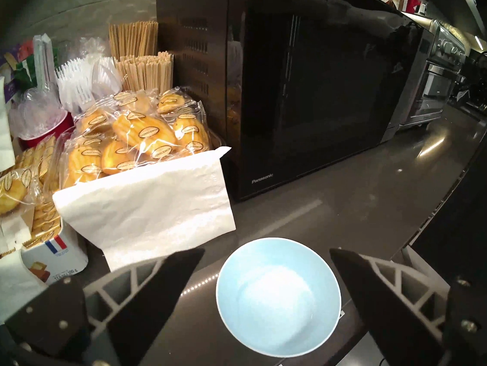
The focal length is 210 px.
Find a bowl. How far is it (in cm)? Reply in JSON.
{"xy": [277, 296], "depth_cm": 23.1}
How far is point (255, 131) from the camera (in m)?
0.260
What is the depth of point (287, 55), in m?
0.219
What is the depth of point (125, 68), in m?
0.314
